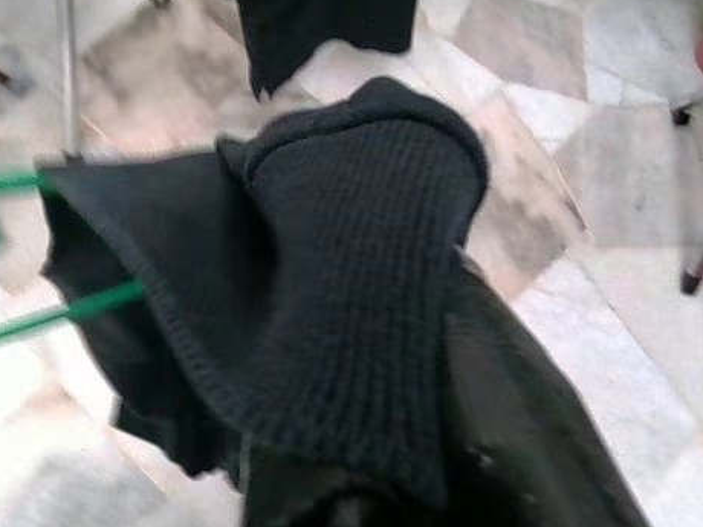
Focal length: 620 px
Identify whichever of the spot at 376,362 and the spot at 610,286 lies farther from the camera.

The spot at 610,286, it's more distant.

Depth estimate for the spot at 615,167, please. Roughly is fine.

Close to 1.12m.

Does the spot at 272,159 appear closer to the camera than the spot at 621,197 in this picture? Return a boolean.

True

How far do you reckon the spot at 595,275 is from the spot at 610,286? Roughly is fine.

It comes to 0.03m.

